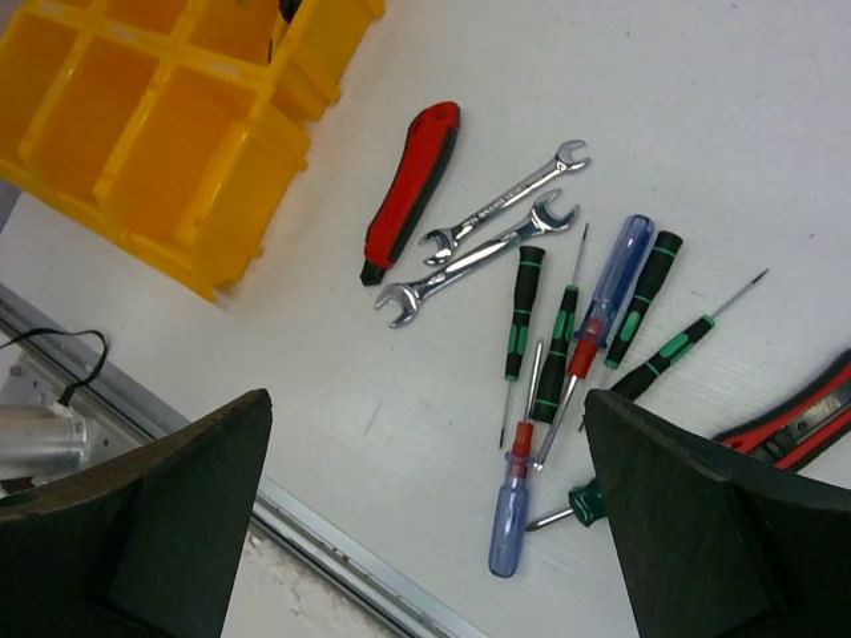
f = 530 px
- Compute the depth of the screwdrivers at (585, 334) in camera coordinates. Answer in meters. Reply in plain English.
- The screwdrivers at (585, 334) appears at a camera distance of 0.350 m.
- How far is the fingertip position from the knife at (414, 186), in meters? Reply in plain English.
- The separation between the fingertips and the knife at (414, 186) measures 0.293 m.
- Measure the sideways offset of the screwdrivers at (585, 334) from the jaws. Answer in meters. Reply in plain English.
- To line the gripper up with the screwdrivers at (585, 334), it needs to move 0.106 m right.
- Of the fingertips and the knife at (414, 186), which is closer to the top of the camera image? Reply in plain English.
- The knife at (414, 186) is closer to the top edge than the fingertips.
